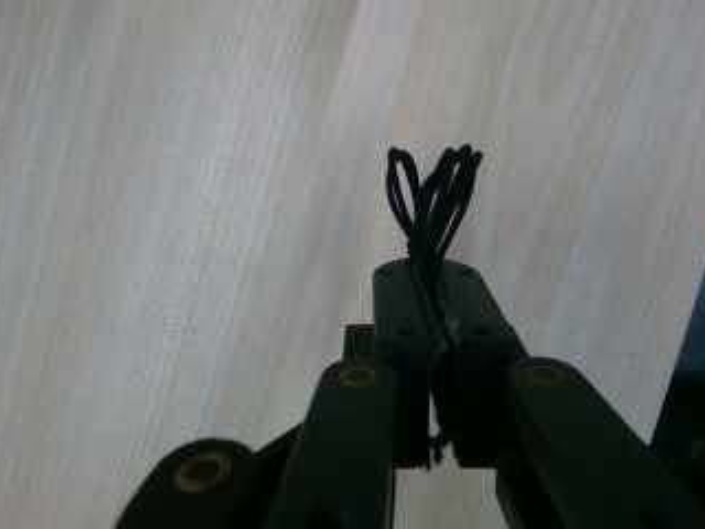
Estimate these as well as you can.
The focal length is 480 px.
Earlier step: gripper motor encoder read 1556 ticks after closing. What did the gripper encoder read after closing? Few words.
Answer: 1556 ticks
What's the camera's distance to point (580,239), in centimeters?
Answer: 14.5
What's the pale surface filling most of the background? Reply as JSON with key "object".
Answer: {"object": "light wood-grain tabletop"}
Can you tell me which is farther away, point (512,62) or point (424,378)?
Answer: point (512,62)
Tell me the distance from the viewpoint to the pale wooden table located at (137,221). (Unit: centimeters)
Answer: 14.5
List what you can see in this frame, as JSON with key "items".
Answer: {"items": ["black robot gripper", "looped black cord", "pale wood-grain table"]}
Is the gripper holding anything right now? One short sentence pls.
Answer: Yes, it's holding a bundle of looped black cord between its fingers.
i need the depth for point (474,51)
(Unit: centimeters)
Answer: 14.1
